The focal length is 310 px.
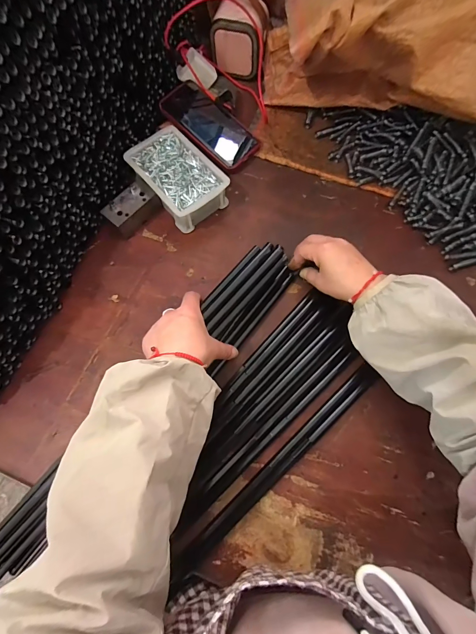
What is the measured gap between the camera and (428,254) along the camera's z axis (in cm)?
46.3

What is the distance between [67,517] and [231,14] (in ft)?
2.261

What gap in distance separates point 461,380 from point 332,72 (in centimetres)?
48.8

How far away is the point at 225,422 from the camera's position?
0.379 metres

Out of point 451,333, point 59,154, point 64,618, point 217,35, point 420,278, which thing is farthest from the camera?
point 217,35

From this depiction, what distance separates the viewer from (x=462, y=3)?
1.082ft

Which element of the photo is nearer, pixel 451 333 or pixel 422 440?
pixel 451 333

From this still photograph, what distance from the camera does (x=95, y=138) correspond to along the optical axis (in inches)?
16.43

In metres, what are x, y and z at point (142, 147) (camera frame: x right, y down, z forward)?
(-0.145, -0.259, 0.466)

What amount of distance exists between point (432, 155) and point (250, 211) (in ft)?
0.952

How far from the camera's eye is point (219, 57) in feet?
1.772

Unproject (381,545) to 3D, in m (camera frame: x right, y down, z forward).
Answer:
(0.164, 0.262, 0.350)

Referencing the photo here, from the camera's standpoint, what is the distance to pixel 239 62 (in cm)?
54.1

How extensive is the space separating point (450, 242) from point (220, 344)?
14.81 inches

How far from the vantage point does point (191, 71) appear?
0.488 m

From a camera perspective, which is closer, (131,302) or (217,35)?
(131,302)

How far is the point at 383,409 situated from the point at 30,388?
46.5 centimetres

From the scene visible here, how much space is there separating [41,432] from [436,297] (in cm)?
49.2

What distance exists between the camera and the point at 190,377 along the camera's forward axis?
0.287 m

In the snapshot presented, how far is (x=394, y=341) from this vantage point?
0.321 m

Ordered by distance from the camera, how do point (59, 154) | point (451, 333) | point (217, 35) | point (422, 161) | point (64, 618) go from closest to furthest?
point (64, 618) → point (451, 333) → point (59, 154) → point (422, 161) → point (217, 35)

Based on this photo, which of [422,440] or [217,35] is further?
[217,35]

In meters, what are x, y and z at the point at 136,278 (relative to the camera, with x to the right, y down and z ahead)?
(-0.151, -0.057, 0.454)
